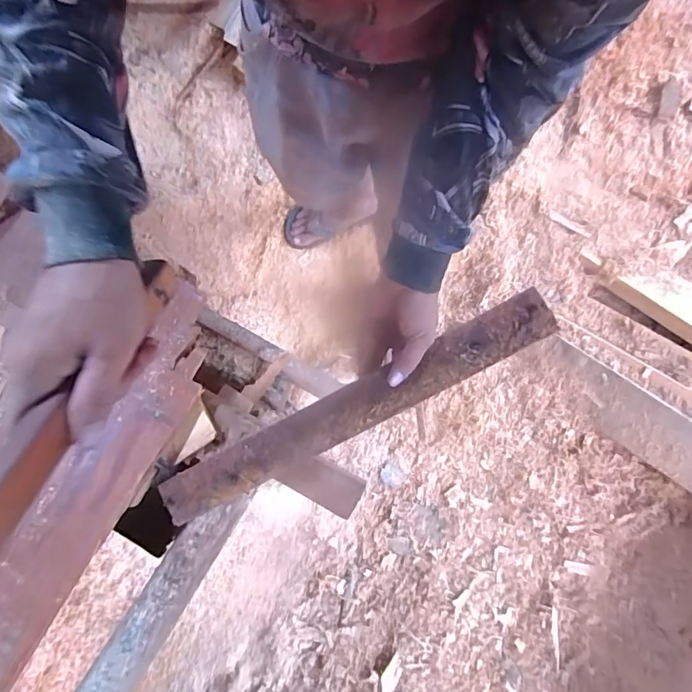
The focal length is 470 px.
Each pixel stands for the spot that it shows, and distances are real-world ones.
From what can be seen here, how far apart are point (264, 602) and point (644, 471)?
89.8cm

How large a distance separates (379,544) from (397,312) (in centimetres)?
75.4

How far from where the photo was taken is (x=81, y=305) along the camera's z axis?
0.918ft

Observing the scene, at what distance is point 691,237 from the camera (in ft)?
4.018

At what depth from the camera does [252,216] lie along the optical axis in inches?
47.59

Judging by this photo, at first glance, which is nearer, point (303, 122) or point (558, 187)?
point (303, 122)

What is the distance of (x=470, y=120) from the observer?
0.378m

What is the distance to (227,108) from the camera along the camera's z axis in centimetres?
129.3

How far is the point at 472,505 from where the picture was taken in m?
1.075

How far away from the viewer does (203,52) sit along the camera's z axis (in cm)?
136.6

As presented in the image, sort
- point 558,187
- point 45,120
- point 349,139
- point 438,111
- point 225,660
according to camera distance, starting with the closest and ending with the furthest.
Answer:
point 45,120 < point 438,111 < point 349,139 < point 225,660 < point 558,187

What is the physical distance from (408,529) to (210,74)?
130.0 centimetres

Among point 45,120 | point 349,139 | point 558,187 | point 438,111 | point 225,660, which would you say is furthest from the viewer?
point 558,187

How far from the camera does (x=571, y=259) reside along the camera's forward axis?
3.880 ft

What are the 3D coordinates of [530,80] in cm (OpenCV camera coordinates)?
(13.6, -19.6, 34.9)

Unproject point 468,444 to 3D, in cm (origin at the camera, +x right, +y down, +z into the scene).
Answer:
(28.3, 22.8, 109.5)

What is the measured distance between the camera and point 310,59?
50.5 centimetres

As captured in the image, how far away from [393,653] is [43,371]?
3.406 feet

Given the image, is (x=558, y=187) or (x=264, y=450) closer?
(x=264, y=450)

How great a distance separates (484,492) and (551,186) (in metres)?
0.815

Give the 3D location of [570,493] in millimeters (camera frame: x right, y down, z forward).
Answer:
(503, 332, 1061)

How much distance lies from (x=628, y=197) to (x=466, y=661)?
119.3cm

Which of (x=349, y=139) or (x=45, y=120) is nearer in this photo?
(x=45, y=120)
